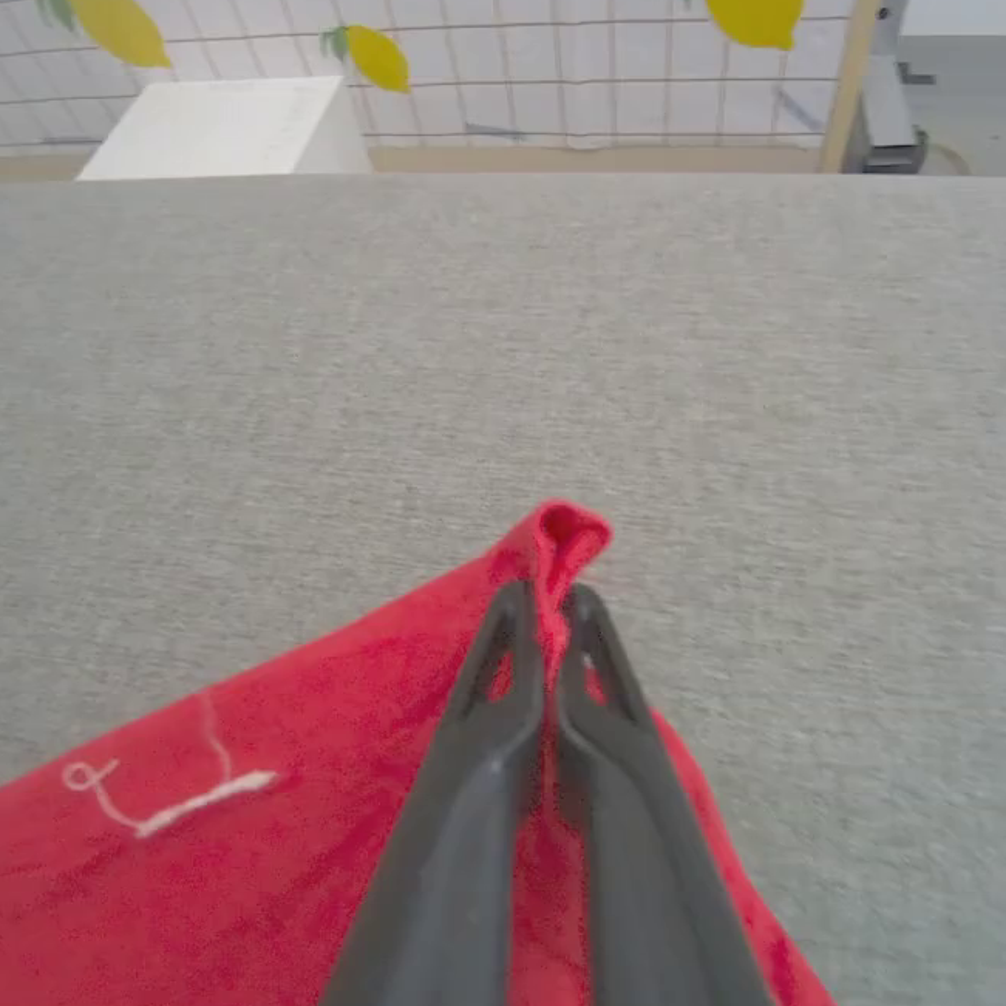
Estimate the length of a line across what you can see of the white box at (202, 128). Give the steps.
Physical size ≈ 24.2 cm
Edges: (112, 131), (357, 124)
Apparent size = √((357 - 112)² + (131 - 124)²) = 245 px
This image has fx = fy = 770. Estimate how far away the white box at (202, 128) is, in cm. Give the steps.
Distance = focal length × physical size / apparent size = 770 × 24.2 / 245 = 76.1 cm
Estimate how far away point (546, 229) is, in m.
0.244
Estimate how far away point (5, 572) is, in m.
0.187
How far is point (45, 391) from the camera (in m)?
0.223
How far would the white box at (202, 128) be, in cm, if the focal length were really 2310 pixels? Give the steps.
Distance = focal length × physical size / apparent size = 2310 × 24.2 / 245 = 228.2 cm
